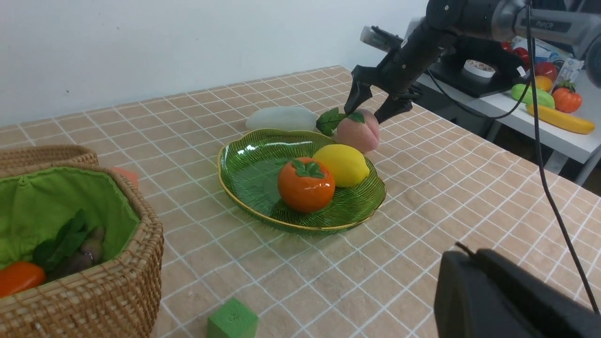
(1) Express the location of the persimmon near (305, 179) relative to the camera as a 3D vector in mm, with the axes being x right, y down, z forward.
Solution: (3, 7, 564)
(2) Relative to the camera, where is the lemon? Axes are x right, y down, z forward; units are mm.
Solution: (55, -24, 628)
